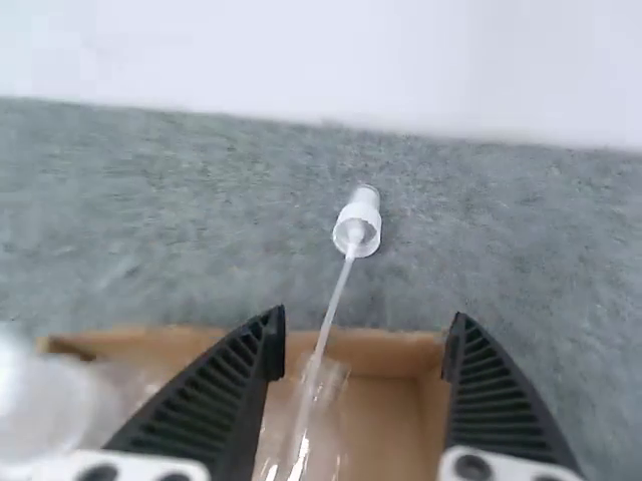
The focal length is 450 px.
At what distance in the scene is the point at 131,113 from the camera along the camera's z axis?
42.4 centimetres

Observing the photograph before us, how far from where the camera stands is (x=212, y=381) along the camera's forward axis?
97 mm

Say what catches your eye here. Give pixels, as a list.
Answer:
- shallow brown cardboard box (402, 349)

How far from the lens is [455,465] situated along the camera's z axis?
0.255ft
